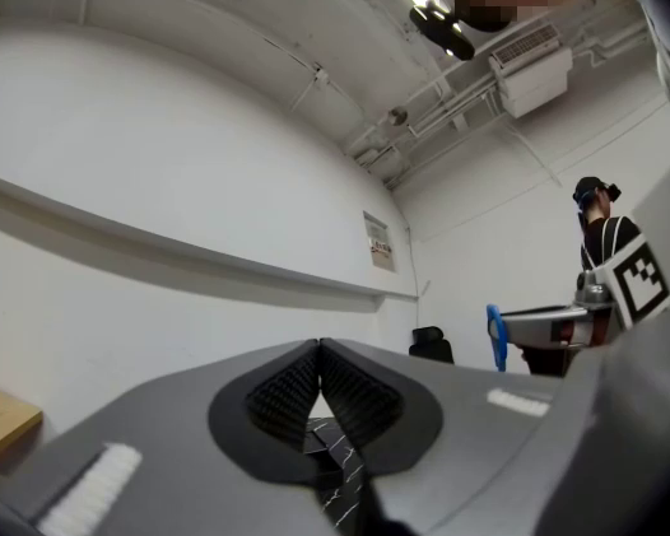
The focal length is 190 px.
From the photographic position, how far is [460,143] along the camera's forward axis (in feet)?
6.383

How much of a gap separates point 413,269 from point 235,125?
2.158 metres

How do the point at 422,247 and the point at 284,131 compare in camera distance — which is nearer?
the point at 284,131

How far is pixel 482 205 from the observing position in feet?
5.897

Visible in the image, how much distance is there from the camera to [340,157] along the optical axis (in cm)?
180.3

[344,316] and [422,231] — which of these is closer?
[344,316]

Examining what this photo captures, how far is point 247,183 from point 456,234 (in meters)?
2.102

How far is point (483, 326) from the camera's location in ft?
5.416

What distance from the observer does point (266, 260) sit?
0.854 meters

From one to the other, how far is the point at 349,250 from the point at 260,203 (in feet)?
2.289

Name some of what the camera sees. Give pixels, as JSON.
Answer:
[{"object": "white air conditioner", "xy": [530, 63]}]

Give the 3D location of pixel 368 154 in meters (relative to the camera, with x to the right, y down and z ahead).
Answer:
(0.412, -1.280, 1.968)

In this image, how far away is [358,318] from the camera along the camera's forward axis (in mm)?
1465

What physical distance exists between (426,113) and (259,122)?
5.874 ft

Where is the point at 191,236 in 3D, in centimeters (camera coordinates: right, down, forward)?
(-55.9, -11.6, 62.2)

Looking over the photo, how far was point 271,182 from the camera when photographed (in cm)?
101.4

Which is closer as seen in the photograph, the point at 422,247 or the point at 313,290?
the point at 313,290

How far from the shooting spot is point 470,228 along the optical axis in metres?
1.863
